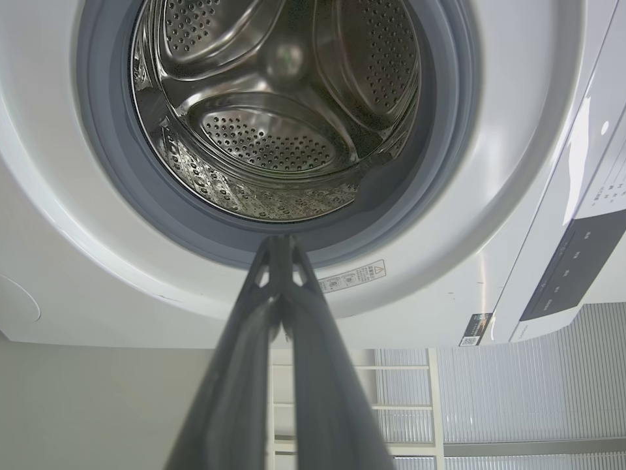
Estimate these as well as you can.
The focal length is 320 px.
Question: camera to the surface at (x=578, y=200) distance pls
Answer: 0.314 meters

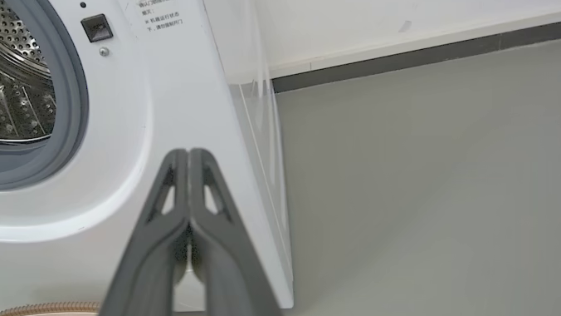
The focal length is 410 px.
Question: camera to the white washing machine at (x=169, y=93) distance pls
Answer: 0.350 meters

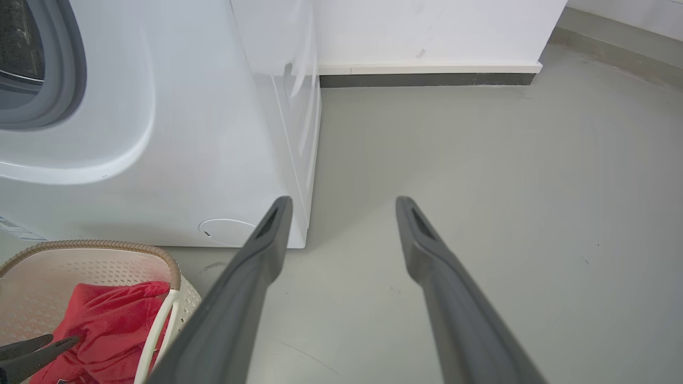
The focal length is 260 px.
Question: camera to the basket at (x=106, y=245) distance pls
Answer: 0.375 meters

